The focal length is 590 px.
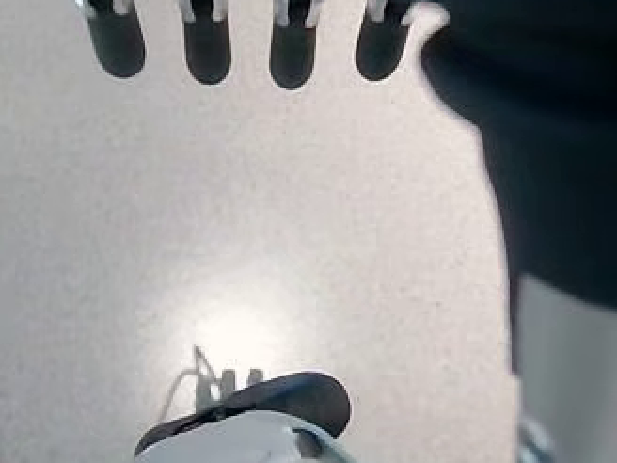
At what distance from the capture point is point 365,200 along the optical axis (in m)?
0.507

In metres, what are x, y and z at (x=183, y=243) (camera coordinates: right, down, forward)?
(-0.104, 0.010, 0.483)

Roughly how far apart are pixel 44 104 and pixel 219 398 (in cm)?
30.3

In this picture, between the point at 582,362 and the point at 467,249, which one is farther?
the point at 467,249

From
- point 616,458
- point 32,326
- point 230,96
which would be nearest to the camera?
point 616,458

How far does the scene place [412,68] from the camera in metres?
0.556

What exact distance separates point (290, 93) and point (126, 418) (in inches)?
12.29

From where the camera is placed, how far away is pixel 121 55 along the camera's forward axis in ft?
0.544

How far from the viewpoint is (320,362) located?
45.7 centimetres

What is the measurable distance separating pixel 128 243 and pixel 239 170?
0.373ft

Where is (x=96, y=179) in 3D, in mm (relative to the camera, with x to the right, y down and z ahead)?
(-181, -44, 496)

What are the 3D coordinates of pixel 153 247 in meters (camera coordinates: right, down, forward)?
(-0.129, 0.014, 0.480)

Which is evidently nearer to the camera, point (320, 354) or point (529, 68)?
point (529, 68)

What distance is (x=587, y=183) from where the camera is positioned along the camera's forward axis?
2.22 inches

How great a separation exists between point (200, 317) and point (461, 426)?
0.712 ft

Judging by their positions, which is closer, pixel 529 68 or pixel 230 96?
pixel 529 68

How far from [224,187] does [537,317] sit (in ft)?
1.459

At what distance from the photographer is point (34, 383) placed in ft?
1.442

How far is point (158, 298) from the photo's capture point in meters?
0.466

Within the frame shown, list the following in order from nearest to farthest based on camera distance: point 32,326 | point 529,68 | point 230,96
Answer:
point 529,68
point 32,326
point 230,96

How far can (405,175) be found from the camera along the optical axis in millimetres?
517

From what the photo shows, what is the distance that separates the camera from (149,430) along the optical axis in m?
0.435

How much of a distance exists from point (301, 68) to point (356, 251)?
281 mm
